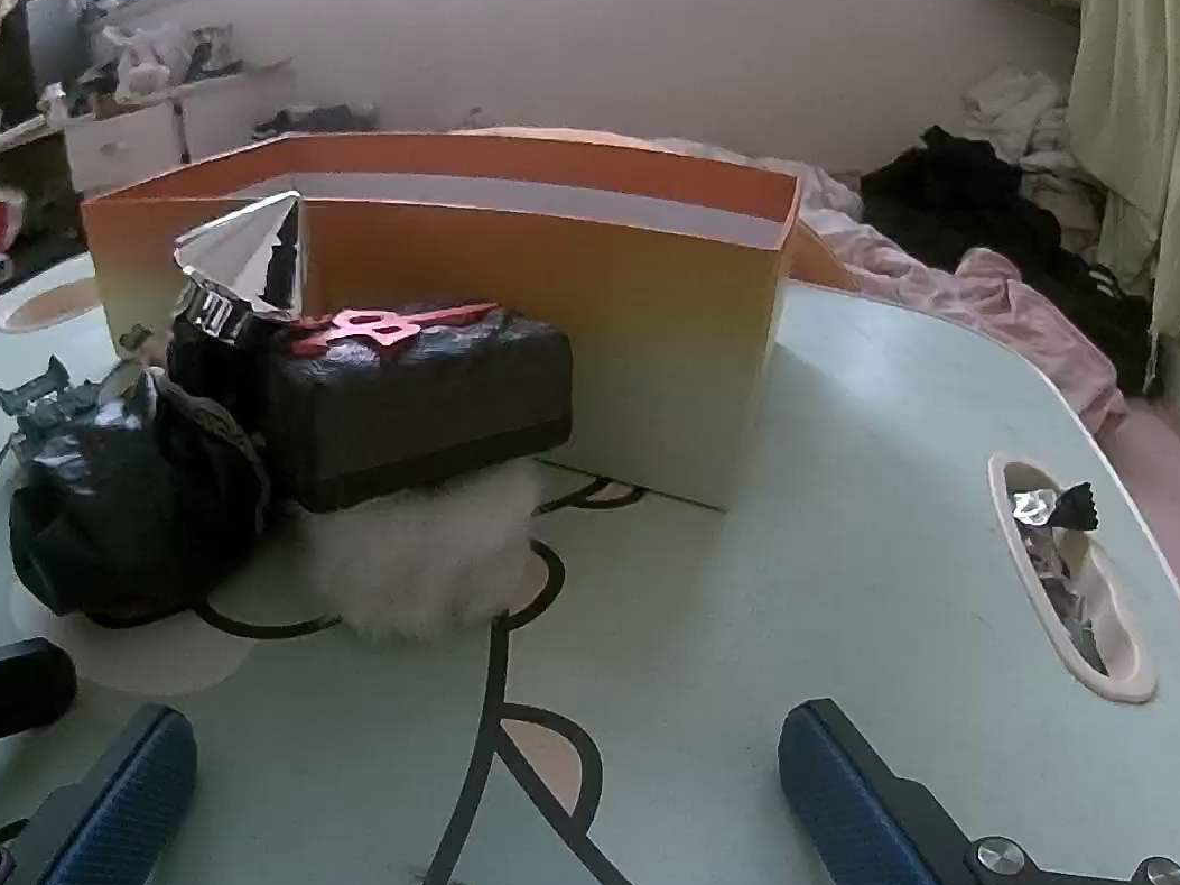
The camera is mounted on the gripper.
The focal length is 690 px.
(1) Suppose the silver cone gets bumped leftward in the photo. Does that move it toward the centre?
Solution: No.
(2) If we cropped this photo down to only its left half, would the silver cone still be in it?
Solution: Yes.
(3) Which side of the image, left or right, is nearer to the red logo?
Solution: Left.
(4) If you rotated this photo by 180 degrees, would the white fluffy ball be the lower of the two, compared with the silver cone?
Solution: No.
